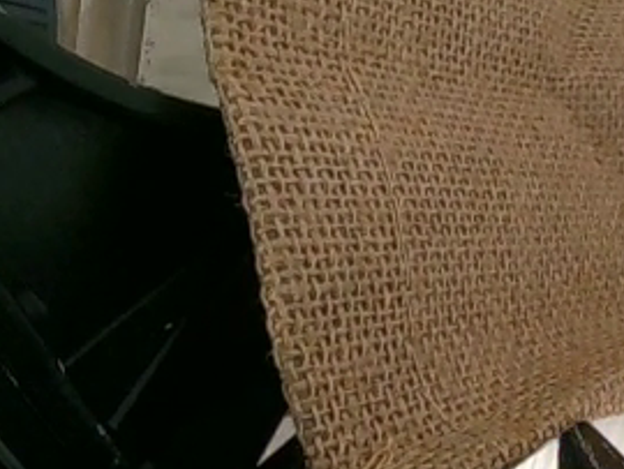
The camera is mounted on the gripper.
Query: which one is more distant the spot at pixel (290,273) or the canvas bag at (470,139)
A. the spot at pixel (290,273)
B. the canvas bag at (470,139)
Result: B
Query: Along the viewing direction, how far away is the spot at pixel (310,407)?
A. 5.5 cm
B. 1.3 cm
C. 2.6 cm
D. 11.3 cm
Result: D
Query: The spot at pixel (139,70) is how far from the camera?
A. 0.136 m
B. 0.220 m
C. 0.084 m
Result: A
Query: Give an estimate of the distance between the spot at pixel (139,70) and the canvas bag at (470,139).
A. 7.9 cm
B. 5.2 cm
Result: B
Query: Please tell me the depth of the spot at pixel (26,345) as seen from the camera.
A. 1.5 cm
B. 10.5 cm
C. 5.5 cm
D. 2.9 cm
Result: B
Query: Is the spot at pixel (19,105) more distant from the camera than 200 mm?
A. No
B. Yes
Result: A
